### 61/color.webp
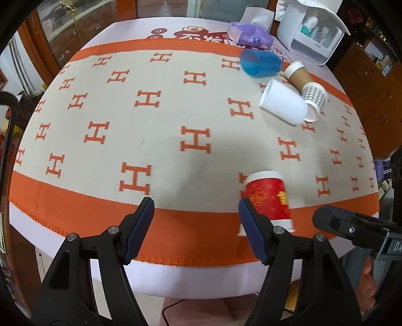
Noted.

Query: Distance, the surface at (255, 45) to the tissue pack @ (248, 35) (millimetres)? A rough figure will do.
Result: 50
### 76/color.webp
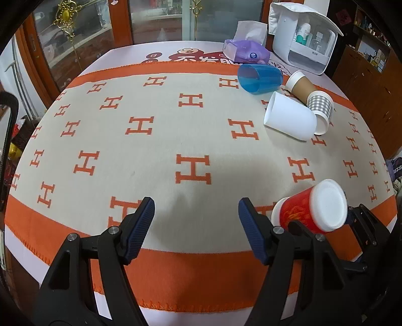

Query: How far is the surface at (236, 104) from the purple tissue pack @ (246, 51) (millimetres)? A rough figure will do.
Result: 260
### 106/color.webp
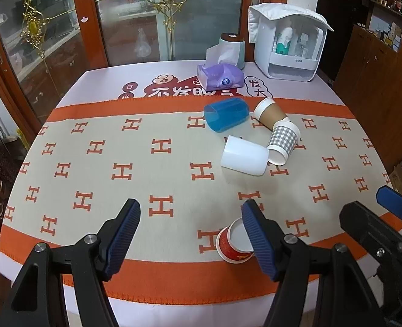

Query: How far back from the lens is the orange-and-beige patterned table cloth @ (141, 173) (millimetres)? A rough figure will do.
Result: 395
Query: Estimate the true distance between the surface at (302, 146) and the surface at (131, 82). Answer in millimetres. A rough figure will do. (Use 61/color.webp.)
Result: 387
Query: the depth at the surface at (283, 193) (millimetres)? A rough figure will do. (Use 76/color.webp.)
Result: 194
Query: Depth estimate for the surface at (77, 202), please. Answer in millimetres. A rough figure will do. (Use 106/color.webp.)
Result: 341
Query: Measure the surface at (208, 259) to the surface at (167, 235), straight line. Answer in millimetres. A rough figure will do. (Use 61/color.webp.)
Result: 66
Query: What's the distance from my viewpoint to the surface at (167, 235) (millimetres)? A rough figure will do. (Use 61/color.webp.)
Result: 188
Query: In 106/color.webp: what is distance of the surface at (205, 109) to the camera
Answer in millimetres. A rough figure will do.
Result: 461
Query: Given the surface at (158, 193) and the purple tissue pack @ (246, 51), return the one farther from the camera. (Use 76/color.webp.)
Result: purple tissue pack @ (246, 51)
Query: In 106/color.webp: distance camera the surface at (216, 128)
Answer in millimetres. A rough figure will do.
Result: 466
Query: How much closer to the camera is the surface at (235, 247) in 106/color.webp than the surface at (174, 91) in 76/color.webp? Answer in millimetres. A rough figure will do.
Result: 64
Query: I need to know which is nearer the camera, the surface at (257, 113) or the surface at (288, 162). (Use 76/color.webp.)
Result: surface at (288, 162)
